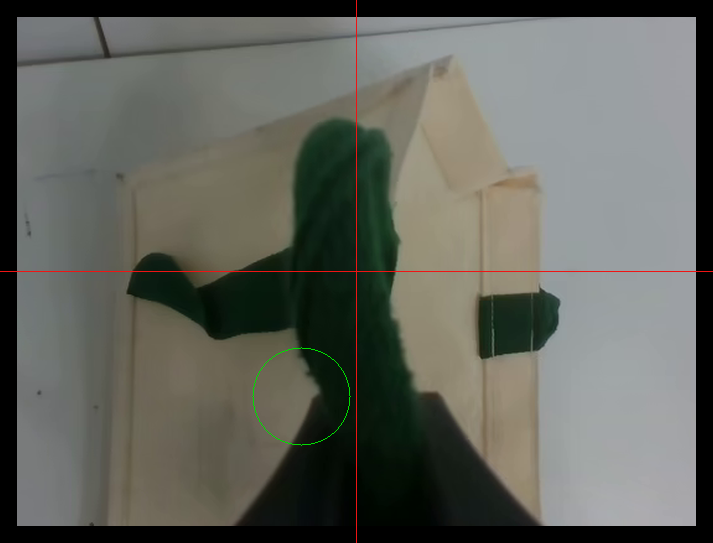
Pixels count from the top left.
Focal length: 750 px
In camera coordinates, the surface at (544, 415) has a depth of 49.4cm.
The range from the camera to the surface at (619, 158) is 54.0cm.
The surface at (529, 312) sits 49.8cm from the camera.
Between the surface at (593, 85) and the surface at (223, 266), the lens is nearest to the surface at (223, 266).
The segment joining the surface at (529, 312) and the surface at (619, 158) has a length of 13.7cm.
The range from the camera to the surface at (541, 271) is 51.4cm.
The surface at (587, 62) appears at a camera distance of 55.2cm.
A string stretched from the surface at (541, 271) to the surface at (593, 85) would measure 14.7cm.
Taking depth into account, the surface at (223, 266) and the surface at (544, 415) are 22.9cm apart.
